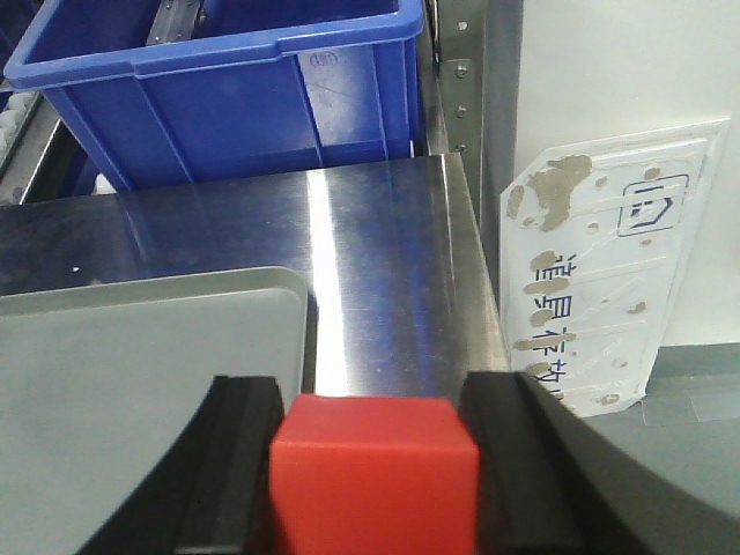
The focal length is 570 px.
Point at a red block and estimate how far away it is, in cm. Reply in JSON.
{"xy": [374, 474], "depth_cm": 9.0}
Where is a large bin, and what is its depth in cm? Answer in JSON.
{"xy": [289, 86], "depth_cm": 50.2}
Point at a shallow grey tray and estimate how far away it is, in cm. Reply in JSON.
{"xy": [109, 367], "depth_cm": 41.7}
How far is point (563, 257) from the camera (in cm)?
90.6
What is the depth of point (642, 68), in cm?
72.1
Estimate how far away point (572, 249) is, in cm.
89.7
